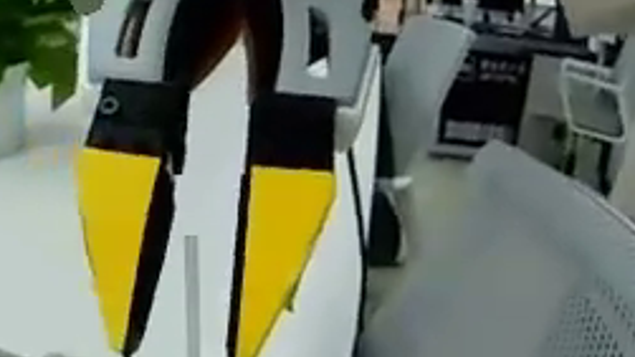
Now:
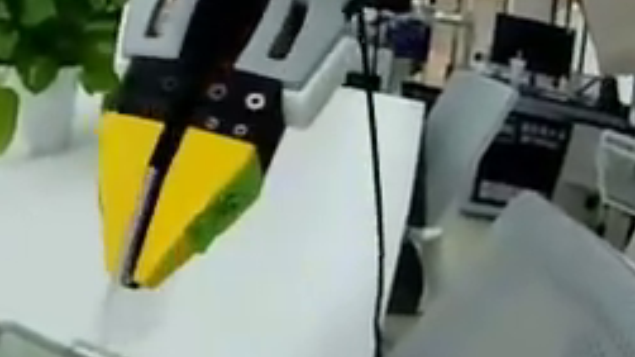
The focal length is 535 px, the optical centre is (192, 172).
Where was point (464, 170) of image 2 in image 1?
[428, 115]
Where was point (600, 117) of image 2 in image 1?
[559, 47]
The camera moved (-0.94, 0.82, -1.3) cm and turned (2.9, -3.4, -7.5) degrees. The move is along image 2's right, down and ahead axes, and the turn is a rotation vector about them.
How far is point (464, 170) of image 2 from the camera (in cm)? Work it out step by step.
In image 1: (428, 115)
Lens distortion: too large to triangulate
Depth by eye ≈ 119.2 cm
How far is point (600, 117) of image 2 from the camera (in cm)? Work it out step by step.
In image 1: (559, 47)
Lens distortion: too large to triangulate
Depth by eye ≈ 207.6 cm
